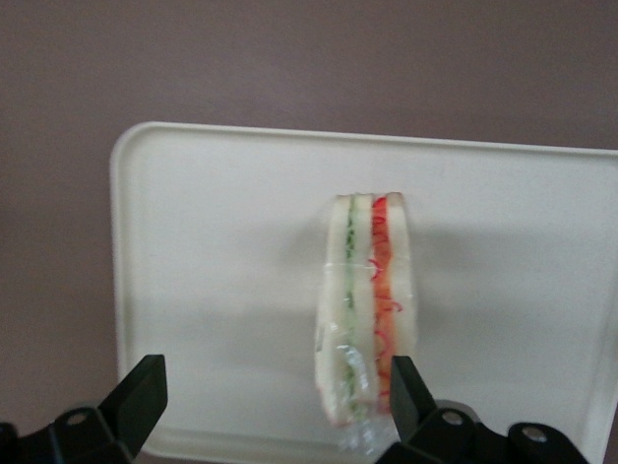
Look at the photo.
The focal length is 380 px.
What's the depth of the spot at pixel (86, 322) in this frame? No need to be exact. 312 mm
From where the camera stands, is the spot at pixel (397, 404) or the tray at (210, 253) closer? the spot at pixel (397, 404)
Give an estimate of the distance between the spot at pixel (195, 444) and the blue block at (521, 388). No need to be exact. not in view
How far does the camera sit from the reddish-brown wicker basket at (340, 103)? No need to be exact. not visible
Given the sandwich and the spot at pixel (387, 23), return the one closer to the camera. the sandwich
